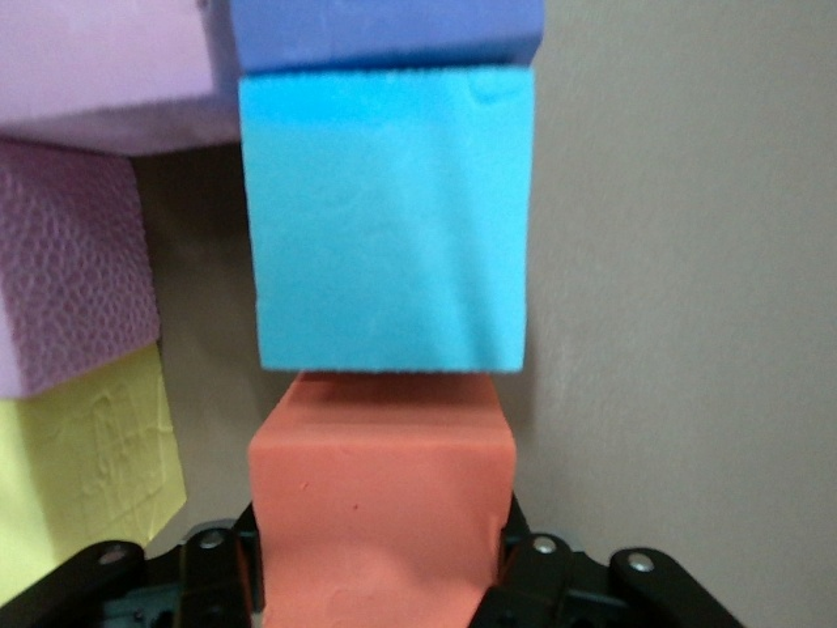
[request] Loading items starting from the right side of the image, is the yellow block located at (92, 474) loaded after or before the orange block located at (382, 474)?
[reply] after
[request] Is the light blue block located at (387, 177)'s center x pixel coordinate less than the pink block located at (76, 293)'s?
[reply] no
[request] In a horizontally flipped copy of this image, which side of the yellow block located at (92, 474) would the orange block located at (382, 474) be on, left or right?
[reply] left
